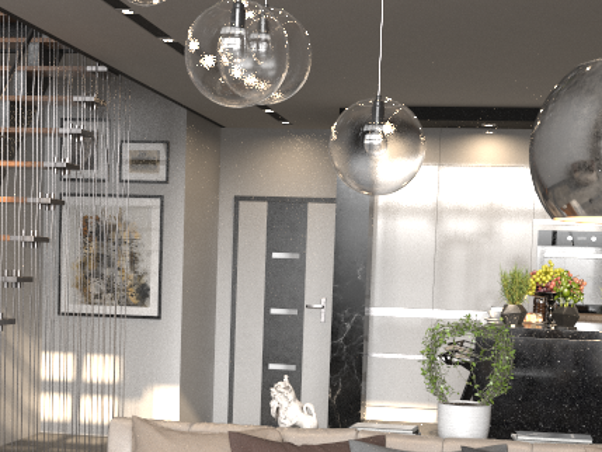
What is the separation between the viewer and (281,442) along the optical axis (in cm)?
446

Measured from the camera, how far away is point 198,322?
10.4 metres

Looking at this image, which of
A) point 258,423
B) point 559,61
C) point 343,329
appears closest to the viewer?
point 559,61

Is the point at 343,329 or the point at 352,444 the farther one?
the point at 343,329

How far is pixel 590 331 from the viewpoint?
6.40m

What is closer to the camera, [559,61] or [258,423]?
[559,61]

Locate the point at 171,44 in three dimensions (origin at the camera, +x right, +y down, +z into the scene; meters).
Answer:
(-0.73, -1.01, 7.10)

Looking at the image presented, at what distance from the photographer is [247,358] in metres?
11.0

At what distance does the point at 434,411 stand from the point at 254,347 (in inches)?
78.9

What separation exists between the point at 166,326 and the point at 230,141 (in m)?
2.02

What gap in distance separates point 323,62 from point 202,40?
479 cm

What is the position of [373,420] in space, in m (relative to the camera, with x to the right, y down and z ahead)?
(0.58, 1.55, 9.69)

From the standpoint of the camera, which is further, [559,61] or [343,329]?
[343,329]

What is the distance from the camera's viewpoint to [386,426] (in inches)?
195

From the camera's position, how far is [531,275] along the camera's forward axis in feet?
22.8

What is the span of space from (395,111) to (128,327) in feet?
23.6

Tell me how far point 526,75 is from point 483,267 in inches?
88.7

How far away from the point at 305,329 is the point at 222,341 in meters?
0.77

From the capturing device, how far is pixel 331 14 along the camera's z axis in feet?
20.1

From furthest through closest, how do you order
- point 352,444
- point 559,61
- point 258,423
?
point 258,423 → point 559,61 → point 352,444

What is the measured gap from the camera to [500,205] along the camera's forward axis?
31.6 feet

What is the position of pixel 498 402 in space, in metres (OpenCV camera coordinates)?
(1.05, 0.93, 6.45)

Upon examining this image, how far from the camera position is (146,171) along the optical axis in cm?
995
